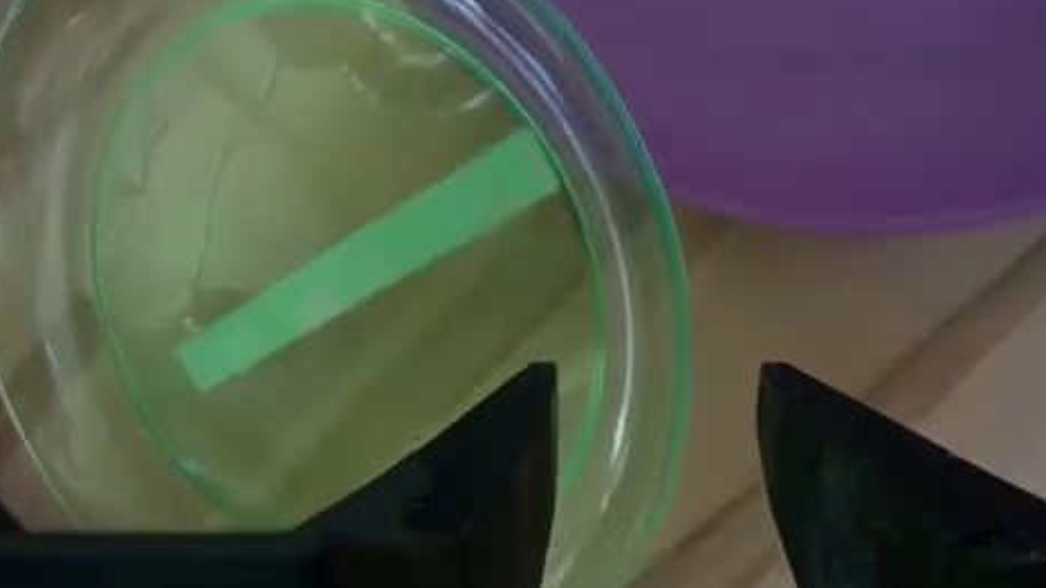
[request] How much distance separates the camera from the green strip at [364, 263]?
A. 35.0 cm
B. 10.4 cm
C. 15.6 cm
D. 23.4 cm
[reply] C
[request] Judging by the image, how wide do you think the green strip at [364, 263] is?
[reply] 1.4 cm.
